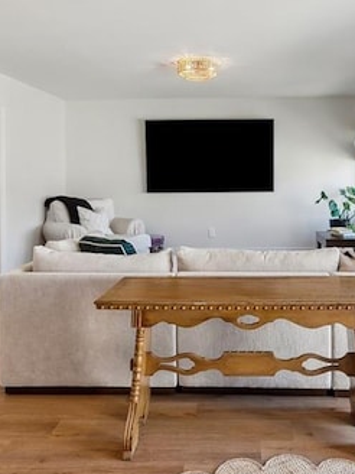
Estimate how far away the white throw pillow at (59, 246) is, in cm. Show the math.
Endpoints: (43, 245), (78, 247)
True size ≈ 22.1 cm
Size in pixels = √((78 - 43)² + (247 - 245)²) = 35 px
Focal length ≈ 450 px
Depth = focal length · true size / size in pixels = 450 · 22.1 / 35 = 284.1 cm
